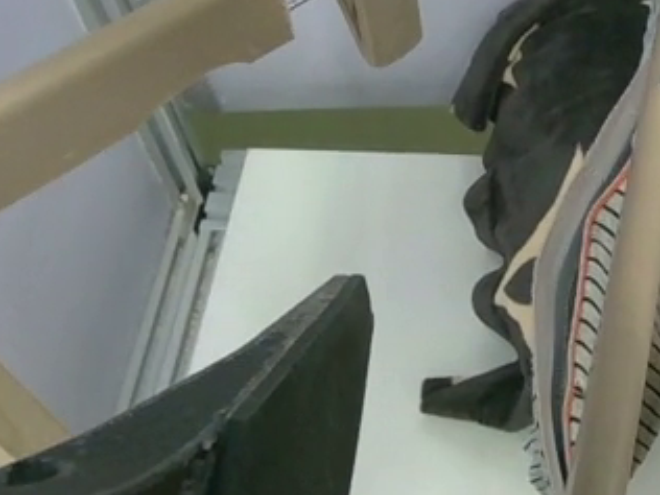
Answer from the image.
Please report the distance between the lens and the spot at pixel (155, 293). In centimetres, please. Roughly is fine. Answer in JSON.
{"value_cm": 80}
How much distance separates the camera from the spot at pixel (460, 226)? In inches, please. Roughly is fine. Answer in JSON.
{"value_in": 30}
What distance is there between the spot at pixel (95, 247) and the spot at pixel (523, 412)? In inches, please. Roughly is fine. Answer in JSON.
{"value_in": 13}
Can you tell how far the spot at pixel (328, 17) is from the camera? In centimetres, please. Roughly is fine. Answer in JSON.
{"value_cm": 76}
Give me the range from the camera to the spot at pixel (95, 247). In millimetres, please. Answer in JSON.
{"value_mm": 728}
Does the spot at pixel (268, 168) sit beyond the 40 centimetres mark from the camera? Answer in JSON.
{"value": true}
